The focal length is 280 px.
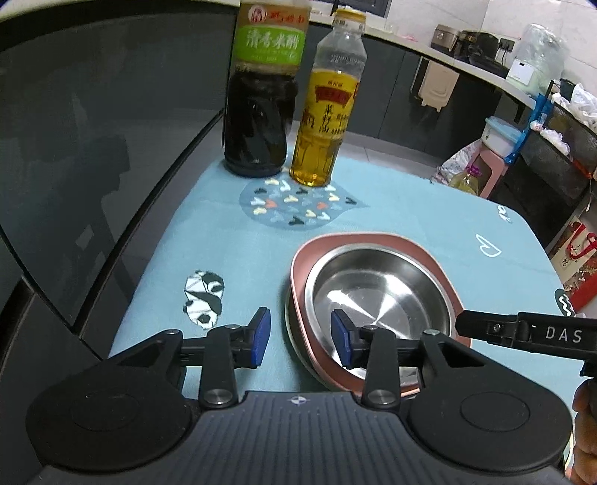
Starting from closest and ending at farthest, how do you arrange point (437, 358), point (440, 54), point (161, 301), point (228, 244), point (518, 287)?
point (437, 358), point (161, 301), point (228, 244), point (518, 287), point (440, 54)

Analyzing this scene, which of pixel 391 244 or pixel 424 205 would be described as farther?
pixel 424 205

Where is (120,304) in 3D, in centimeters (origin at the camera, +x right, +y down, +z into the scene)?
(-26.0, 7.9, 34.4)

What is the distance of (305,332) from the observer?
15.8cm

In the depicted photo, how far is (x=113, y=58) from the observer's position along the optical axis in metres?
0.202

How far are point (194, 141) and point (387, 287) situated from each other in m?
0.536

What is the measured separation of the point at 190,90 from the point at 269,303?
46.9cm

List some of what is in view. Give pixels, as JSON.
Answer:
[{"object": "rounded pink plate", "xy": [422, 250]}]

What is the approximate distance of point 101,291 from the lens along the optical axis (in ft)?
0.978

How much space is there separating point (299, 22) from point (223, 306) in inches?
10.49

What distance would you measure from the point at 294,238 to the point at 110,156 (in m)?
0.249

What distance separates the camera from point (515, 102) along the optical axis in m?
1.006

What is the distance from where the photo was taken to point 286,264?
0.245m

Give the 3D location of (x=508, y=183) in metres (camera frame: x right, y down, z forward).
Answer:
(0.906, -0.290, 0.935)

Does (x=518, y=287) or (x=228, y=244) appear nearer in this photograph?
(x=228, y=244)

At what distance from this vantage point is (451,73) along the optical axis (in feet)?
3.574

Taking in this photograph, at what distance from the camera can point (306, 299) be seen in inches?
6.62

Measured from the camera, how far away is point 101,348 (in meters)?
0.296
